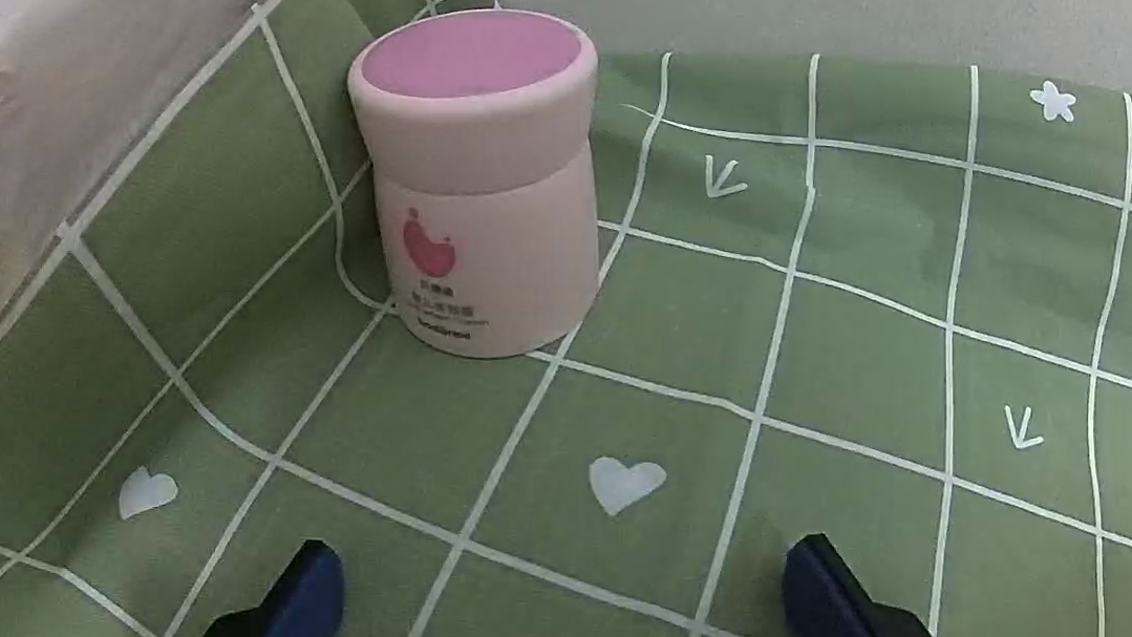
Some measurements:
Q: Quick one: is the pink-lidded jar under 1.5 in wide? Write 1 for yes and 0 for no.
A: 0
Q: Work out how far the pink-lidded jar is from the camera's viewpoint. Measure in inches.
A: 4.6
